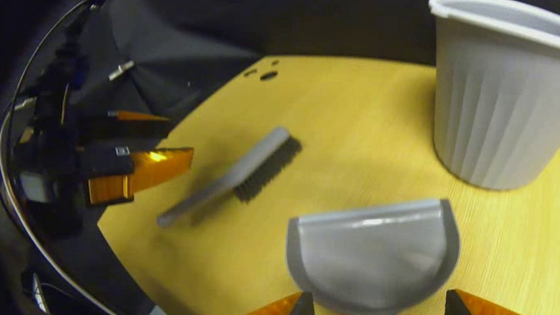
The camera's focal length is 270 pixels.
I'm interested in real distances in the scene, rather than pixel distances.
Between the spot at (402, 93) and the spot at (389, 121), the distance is 10.6 cm.
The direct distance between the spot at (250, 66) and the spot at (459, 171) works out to 77.8 cm.
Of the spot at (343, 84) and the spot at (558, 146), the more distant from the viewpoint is the spot at (343, 84).
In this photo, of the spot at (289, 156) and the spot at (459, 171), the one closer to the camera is the spot at (459, 171).
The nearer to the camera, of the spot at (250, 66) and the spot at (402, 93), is the spot at (402, 93).
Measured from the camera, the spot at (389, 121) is 43.0 cm away.
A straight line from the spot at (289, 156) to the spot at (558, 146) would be 39.7 cm long.
